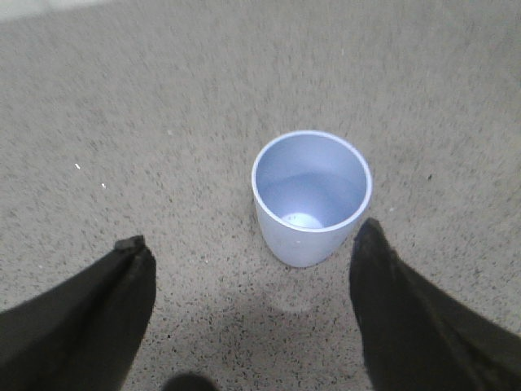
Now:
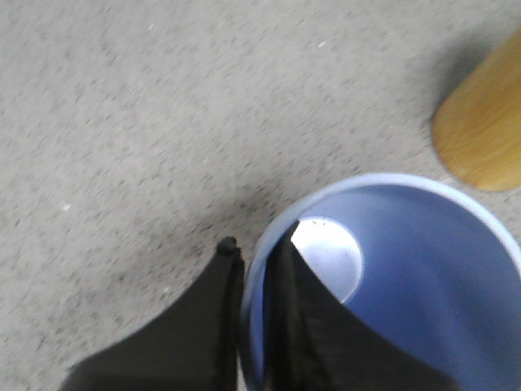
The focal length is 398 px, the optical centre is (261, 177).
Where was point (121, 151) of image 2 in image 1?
[317, 110]
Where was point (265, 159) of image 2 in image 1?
[416, 133]
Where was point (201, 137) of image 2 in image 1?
[371, 112]
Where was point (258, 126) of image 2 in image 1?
[412, 114]
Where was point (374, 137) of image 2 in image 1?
[499, 136]
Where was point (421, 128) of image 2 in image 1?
out of view
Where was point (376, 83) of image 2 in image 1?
[503, 105]
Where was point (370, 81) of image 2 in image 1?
[499, 103]
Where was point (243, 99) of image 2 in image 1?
[404, 97]
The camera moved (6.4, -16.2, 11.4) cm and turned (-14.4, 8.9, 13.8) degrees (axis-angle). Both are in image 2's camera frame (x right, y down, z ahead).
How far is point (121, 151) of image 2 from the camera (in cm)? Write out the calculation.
In image 1: (317, 110)
Lens distortion: small
Without the rotation = (317, 110) rotated by (14.4, -8.9, -13.8) degrees = (226, -3)
Parallax in y = -3 - 151 = -154 px
Pixels from centre = -3 - 177 = -180 px
Depth = (focal length * move down - pixels from centre * move ahead) / parallax = (398 * (-16.2) - (-180) * 11.4) / (-154) = (-6447.6 - (-2052)) / (-154) = -4395.6 / (-154) = 28.5 cm
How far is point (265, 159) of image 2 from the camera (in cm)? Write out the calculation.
In image 1: (416, 133)
Lens distortion: small
Without the rotation = (416, 133) rotated by (14.4, -8.9, -13.8) degrees = (330, 2)
Parallax in y = 2 - 159 = -157 px
Pixels from centre = 2 - 177 = -175 px
Depth = (focal length * move down - pixels from centre * move ahead) / parallax = (398 * (-16.2) - (-175) * 11.4) / (-157) = (-6447.6 - (-1995)) / (-157) = -4452.6 / (-157) = 28.4 cm
